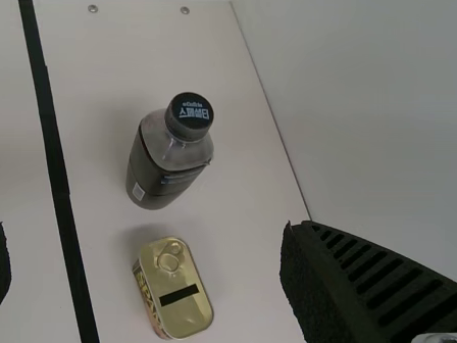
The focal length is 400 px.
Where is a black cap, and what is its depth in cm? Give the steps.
Pixel: (190, 113)
Endpoints: (178, 138), (199, 96)
Apparent size = √((199 − 178)² + (138 − 96)²) = 47 px
Actual size ≈ 4.2 cm
Distance = focal length × actual size ÷ apparent size = 400 × 4.2 ÷ 47 = 35.7 cm
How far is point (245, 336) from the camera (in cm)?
45.4
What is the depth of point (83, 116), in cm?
49.5
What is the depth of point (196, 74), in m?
0.569
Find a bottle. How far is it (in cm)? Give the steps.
Pixel: (171, 151)
Endpoints: (140, 121), (196, 177)
Apparent size = √((196 − 140)² + (177 − 121)²) = 79 px
Actual size ≈ 7.5 cm
Distance = focal length × actual size ÷ apparent size = 400 × 7.5 ÷ 79 = 38.0 cm
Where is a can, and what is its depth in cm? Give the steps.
Pixel: (179, 307)
Endpoints: (153, 242), (189, 336)
Apparent size = √((189 − 153)² + (336 − 242)²) = 101 px
Actual size ≈ 9.9 cm
Distance = focal length × actual size ÷ apparent size = 400 × 9.9 ÷ 101 = 39.2 cm
